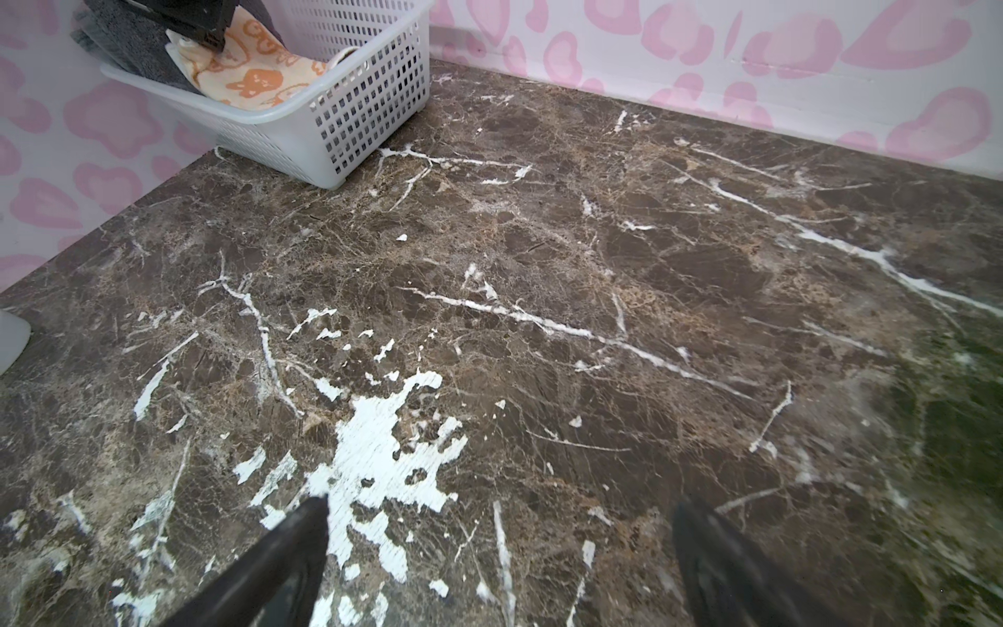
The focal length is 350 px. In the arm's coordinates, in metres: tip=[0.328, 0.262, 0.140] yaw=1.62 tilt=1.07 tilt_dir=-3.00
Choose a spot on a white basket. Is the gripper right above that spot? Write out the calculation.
White basket: pixel (315, 136)
Where the gripper would land: (529, 543)
Error right in the image ≈ -0.183 m
Error up in the image ≈ 0.309 m
Image right, in the arm's axes = (cos(yaw), sin(yaw)) = (cos(1.62), sin(1.62)) = (-0.049, 0.999)
Image up, in the arm's axes = (-sin(yaw), cos(yaw)) = (-0.999, -0.049)
Move = error right × image right + error up × image up = -0.183 × (-0.049, 0.999) + 0.309 × (-0.999, -0.049) = (-0.300, -0.198) m
Target = tip + move = (0.328, 0.262) + (-0.300, -0.198) = (0.028, 0.064) m
Length of the move = √((-0.300)² + (-0.198)²) = 0.359 m
Lined up (within 0.02 m)? 0.359 ≥ 0.02, so no
